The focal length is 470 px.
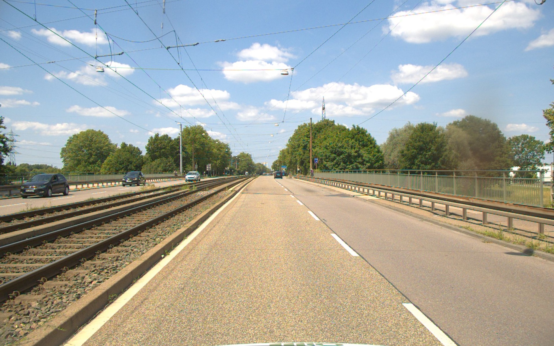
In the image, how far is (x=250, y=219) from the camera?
14.4 m

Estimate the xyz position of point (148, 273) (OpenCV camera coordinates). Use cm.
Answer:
(-201, 148, 702)

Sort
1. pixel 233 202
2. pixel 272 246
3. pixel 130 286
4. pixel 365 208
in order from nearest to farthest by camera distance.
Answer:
pixel 130 286 < pixel 272 246 < pixel 365 208 < pixel 233 202

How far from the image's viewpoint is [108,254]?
823 centimetres

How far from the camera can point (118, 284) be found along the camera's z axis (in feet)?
18.8

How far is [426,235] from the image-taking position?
11568 mm

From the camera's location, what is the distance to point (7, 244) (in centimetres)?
900

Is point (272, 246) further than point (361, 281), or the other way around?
point (272, 246)

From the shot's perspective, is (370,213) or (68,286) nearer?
(68,286)

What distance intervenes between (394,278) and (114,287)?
12.3 feet

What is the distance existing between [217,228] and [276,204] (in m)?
8.60

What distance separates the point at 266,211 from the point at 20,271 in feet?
35.8

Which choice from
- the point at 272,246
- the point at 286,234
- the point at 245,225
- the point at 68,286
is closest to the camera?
the point at 68,286

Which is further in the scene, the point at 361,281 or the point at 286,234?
the point at 286,234

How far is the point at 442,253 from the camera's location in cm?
900

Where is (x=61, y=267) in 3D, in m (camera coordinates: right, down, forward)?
(-3.12, 1.31, 6.60)

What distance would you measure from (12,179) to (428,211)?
108ft

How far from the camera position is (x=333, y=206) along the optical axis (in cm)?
1972

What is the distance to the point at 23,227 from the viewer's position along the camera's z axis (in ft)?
37.7

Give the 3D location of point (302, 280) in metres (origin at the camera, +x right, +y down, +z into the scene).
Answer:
(0.29, 1.48, 6.58)

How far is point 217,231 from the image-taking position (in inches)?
463

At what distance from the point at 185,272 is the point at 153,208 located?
37.7ft

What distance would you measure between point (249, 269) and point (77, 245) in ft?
13.3
